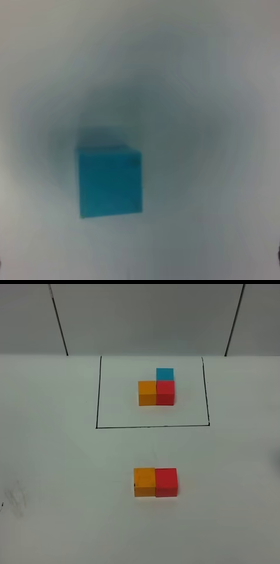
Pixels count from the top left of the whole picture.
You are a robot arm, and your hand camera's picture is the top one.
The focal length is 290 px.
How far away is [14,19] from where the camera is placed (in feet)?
0.751

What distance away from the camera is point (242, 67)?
0.282m

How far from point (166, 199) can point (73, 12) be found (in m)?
0.186

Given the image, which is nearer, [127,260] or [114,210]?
[114,210]

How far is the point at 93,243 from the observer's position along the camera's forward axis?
0.268 meters

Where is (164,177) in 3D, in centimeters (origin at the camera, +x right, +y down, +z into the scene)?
(2.2, 3.5, 27.6)

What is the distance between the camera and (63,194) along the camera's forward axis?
10.05 inches

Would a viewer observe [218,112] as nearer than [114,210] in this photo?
No

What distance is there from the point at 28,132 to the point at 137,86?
4.03 inches

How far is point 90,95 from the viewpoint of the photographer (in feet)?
0.823

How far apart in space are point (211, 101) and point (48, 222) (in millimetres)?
185

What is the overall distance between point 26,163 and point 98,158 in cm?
7.2

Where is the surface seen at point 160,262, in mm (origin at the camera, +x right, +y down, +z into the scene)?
(19, 116, 286)

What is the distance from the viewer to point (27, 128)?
241mm

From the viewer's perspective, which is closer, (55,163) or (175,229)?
(55,163)

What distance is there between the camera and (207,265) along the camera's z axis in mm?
298

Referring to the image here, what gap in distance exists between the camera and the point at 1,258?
0.096m
